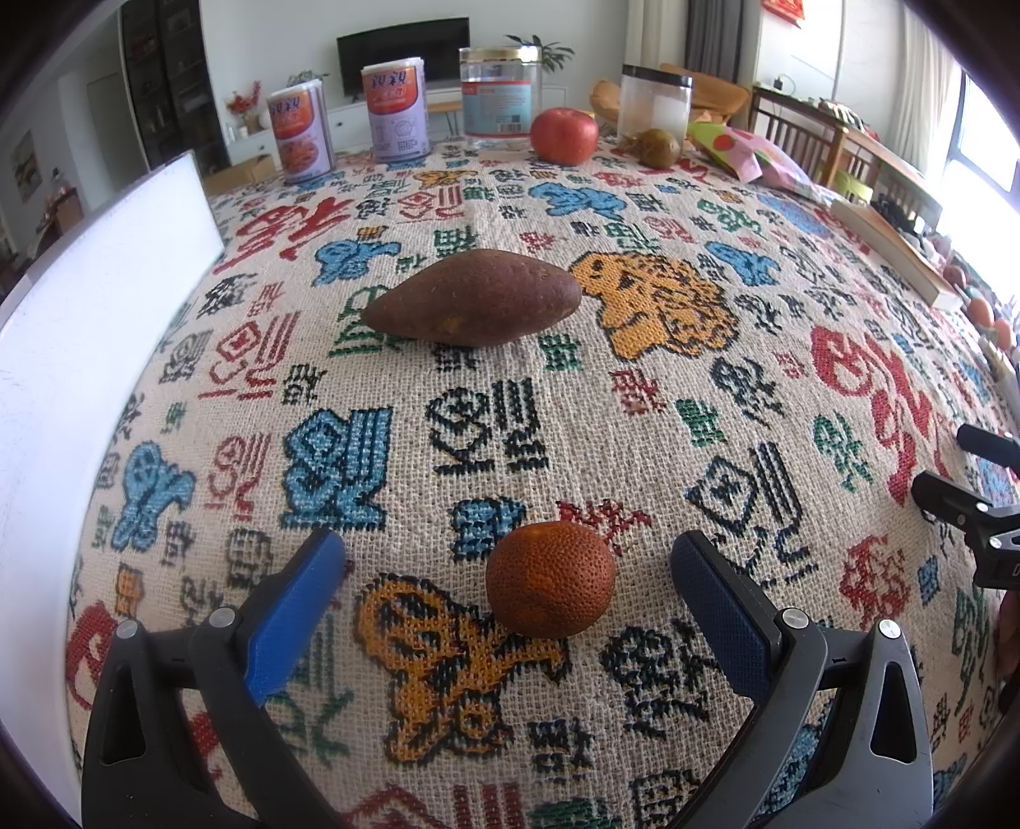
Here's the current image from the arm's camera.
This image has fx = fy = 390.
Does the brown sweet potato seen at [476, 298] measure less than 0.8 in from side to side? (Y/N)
N.

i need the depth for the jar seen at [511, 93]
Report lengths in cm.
Its depth is about 30.1 cm.

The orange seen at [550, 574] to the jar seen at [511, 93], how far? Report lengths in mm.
431 mm

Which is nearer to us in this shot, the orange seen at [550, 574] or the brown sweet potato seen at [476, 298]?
The orange, I think.

